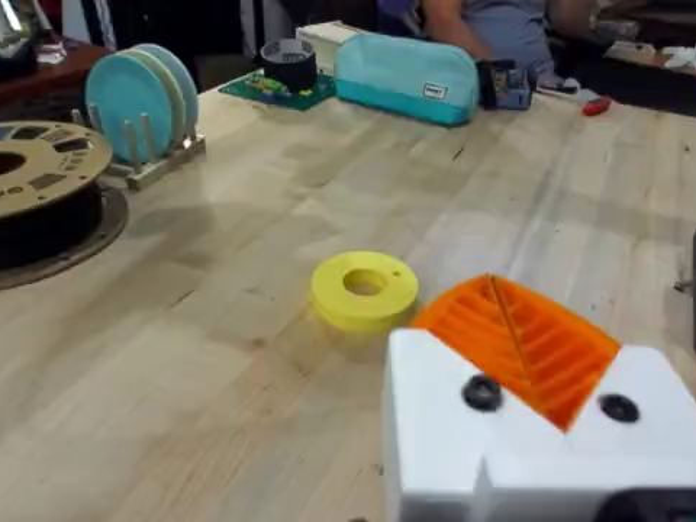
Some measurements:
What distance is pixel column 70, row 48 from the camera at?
Estimated at 137.3 centimetres.
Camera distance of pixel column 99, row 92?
Roughly 59.6 centimetres from the viewpoint.
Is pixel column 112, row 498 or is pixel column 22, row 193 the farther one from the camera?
That would be pixel column 22, row 193.
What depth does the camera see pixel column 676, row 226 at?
I'd estimate 54.7 centimetres.
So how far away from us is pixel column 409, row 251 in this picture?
Pixel column 409, row 251 sits about 49.8 centimetres away.
